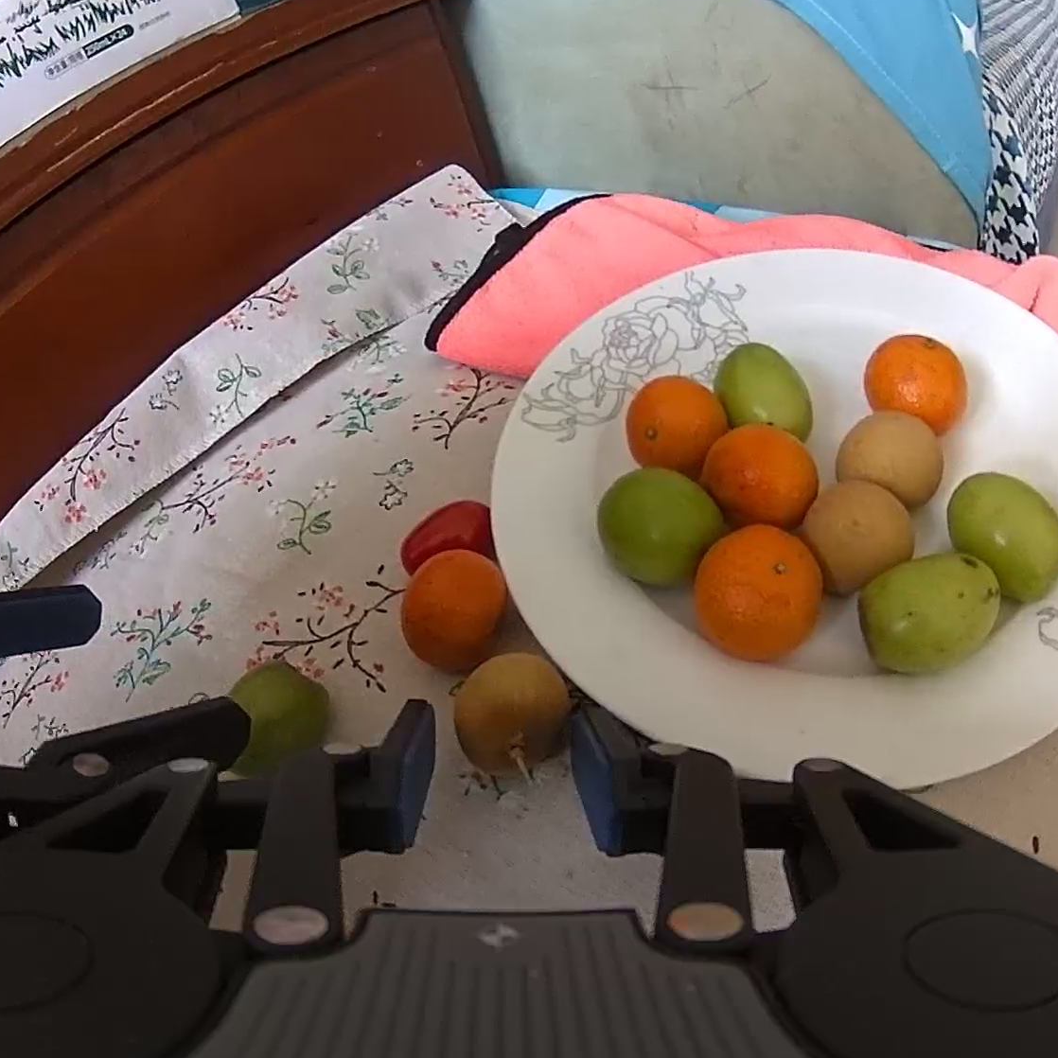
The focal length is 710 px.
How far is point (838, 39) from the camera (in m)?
0.232
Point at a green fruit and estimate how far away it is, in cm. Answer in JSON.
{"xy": [1003, 520], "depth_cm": 13.8}
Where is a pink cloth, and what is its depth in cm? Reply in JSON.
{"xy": [598, 251], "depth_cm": 27.5}
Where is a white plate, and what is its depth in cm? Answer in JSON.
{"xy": [1045, 421], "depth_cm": 16.7}
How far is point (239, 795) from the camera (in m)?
0.086
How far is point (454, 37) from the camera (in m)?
0.377
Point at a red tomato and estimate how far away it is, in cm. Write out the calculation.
Position in the image: (461, 524)
Endpoints: (402, 543), (490, 528)
Apparent size = sqrt((490 - 402)^2 + (543 - 528)^2) = 89 px
Real size ≈ 2.7 cm
Distance from the camera = focal length * real size / apparent size = 710 * 2.7 / 89 = 21.5 cm
